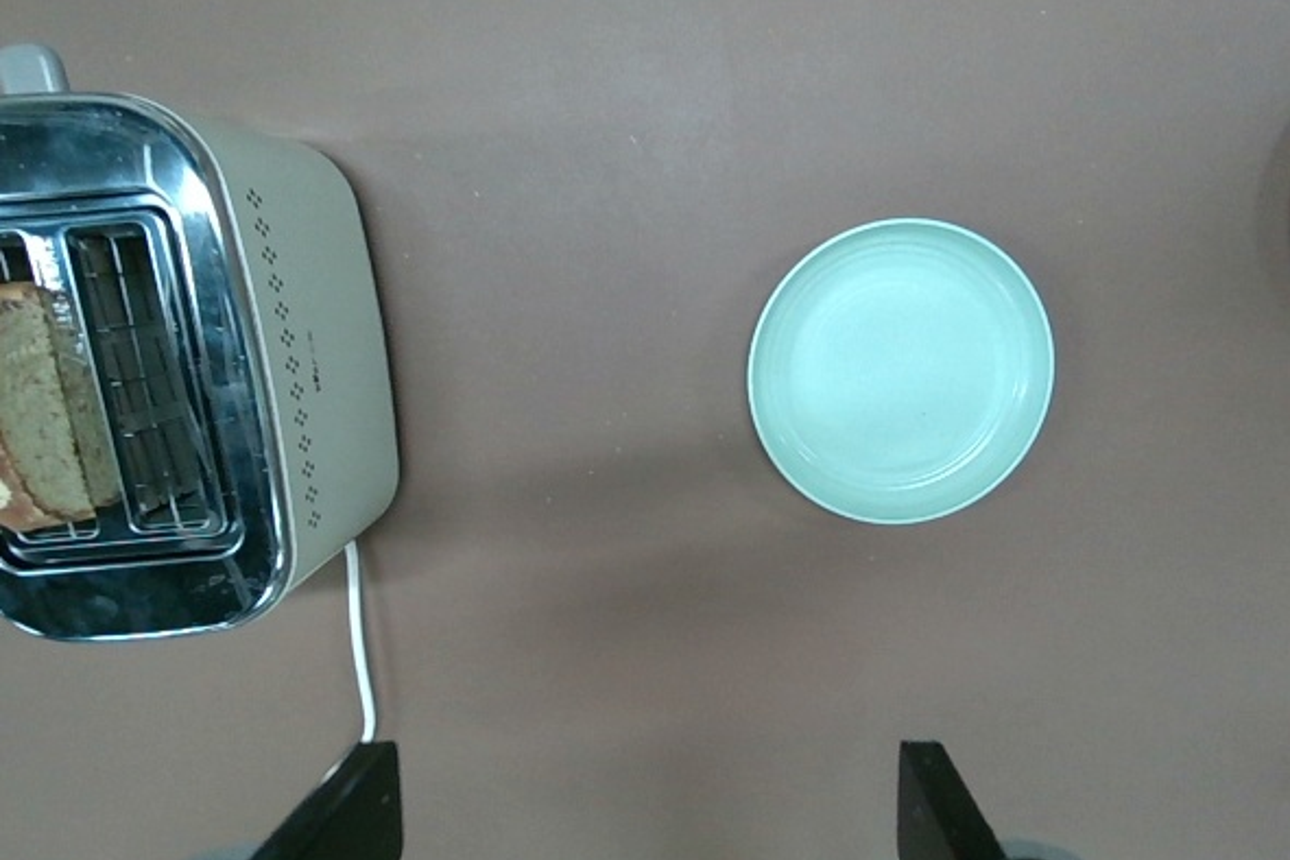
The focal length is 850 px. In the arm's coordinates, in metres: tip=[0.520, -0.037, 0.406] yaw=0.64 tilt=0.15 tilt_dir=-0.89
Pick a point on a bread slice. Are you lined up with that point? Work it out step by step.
Bread slice: pixel (46, 490)
Going straight down, the gripper lands at: (686, 384)
Error right in the picture ≈ -0.270 m
Error up in the picture ≈ -0.003 m
Picture right, in the arm's axes = (cos(yaw), sin(yaw)) = (cos(0.64), sin(0.64)) = (0.802, 0.597)
Picture up, in the arm's axes = (-sin(yaw), cos(yaw)) = (-0.597, 0.802)
Move = error right × picture right + error up × picture up = -0.270 × (0.802, 0.597) + (-0.003) × (-0.597, 0.802) = (-0.215, -0.164) m
New position = tip + move = (0.520, -0.037) + (-0.215, -0.164) = (0.305, -0.201) m
Length of the move = √((-0.215)² + (-0.164)²) = 0.270 m
Lined up (within 0.02 m)? 0.270 ≥ 0.02, so no
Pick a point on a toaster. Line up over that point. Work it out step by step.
Toaster: pixel (197, 249)
Going straight down, the gripper lands at: (686, 384)
Error right in the picture ≈ -0.210 m
Error up in the picture ≈ 0.095 m
Picture right, in the arm's axes = (cos(yaw), sin(yaw)) = (cos(0.64), sin(0.64)) = (0.802, 0.597)
Picture up, in the arm's axes = (-sin(yaw), cos(yaw)) = (-0.597, 0.802)
Move = error right × picture right + error up × picture up = -0.210 × (0.802, 0.597) + 0.095 × (-0.597, 0.802) = (-0.225, -0.049) m
New position = tip + move = (0.520, -0.037) + (-0.225, -0.049) = (0.295, -0.086) m
Length of the move = √((-0.225)² + (-0.049)²) = 0.230 m
Lined up already (within 0.02 m)? 0.230 ≥ 0.02, so no
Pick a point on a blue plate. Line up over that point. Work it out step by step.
Blue plate: pixel (900, 365)
Going straight down, the gripper lands at: (686, 384)
Error right in the picture ≈ 0.142 m
Error up in the picture ≈ 0.010 m
Picture right, in the arm's axes = (cos(yaw), sin(yaw)) = (cos(0.64), sin(0.64)) = (0.802, 0.597)
Picture up, in the arm's axes = (-sin(yaw), cos(yaw)) = (-0.597, 0.802)
Move = error right × picture right + error up × picture up = 0.142 × (0.802, 0.597) + 0.010 × (-0.597, 0.802) = (0.108, 0.093) m
New position = tip + move = (0.520, -0.037) + (0.108, 0.093) = (0.628, 0.056) m
Length of the move = √(0.108² + 0.093²) = 0.143 m
Lined up already (within 0.02 m)? 0.143 ≥ 0.02, so no
